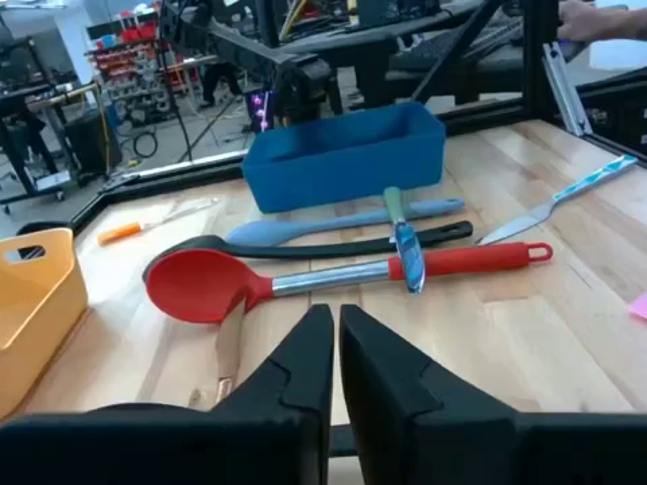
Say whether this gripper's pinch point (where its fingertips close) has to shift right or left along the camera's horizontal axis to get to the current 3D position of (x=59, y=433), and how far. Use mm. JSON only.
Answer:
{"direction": "left", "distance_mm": 24}

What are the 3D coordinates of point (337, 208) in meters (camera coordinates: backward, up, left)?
(-0.546, 0.043, -0.016)

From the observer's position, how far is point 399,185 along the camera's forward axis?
1.782 feet

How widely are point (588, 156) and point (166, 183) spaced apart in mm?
619

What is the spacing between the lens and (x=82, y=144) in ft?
13.24

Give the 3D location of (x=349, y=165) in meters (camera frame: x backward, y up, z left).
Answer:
(-0.526, 0.092, -0.030)

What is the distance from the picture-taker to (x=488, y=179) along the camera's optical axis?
53.7 cm

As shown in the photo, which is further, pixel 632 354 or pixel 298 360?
pixel 632 354

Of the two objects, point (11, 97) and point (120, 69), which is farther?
point (120, 69)

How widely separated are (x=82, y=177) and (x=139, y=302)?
419.3cm

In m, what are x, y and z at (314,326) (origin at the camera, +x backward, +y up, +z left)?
(-0.090, -0.017, 0.002)

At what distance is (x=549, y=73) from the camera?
2.162 ft

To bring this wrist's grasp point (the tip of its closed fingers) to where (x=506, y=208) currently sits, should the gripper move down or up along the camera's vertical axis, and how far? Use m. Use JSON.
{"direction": "up", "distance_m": 0.056}

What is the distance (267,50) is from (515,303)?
54.8 cm

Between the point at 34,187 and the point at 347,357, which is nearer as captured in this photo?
the point at 347,357

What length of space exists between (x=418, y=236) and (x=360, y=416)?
35.3 centimetres

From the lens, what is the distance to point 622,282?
331mm

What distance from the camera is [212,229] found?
56.0 cm

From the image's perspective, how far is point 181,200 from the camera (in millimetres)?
688

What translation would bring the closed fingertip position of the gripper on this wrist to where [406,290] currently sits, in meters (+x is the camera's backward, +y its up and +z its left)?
(-0.259, -0.020, -0.065)

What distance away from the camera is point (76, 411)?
0.31 meters

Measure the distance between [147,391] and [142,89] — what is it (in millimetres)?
5119

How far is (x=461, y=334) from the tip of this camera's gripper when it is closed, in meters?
0.23

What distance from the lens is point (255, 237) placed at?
0.49 m

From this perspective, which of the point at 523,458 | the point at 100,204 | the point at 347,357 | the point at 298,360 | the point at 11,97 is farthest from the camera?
the point at 11,97

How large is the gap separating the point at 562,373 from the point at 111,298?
412 mm

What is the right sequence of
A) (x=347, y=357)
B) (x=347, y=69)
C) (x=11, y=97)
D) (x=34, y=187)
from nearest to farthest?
(x=347, y=357), (x=347, y=69), (x=11, y=97), (x=34, y=187)
